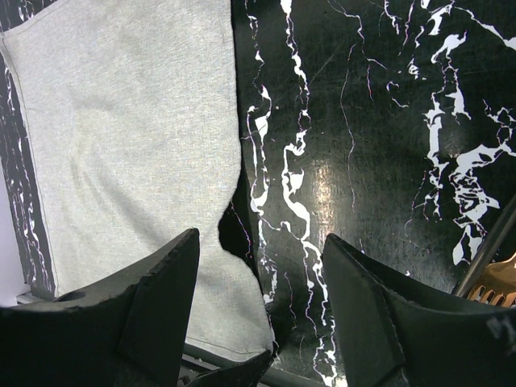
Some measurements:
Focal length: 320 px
Would the hand remain short of the cloth at (x=126, y=84) following a 7 in forward move along its axis? (Y/N)
Y
Horizontally speaking, is the fork at (x=493, y=288) right of the tool tip? (Y/N)
Y
Horizontal alignment with the cloth at (x=126, y=84) requires moving which way, left or right?
Left for the cloth at (x=126, y=84).
